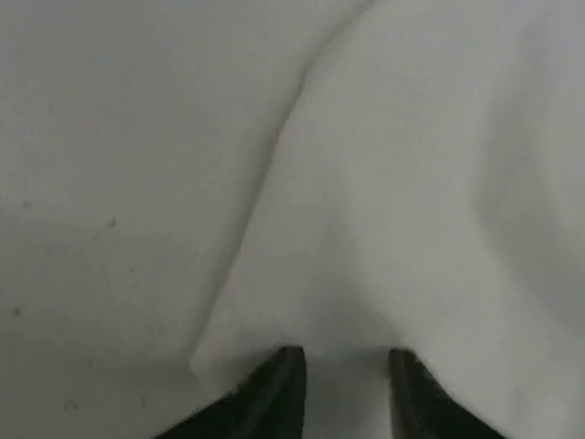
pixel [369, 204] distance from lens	6.2 inches
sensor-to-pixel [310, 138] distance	6.2 inches
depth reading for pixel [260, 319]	6.1 inches
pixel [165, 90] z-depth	6.0 inches
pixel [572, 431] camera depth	6.4 inches
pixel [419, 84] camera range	6.3 inches
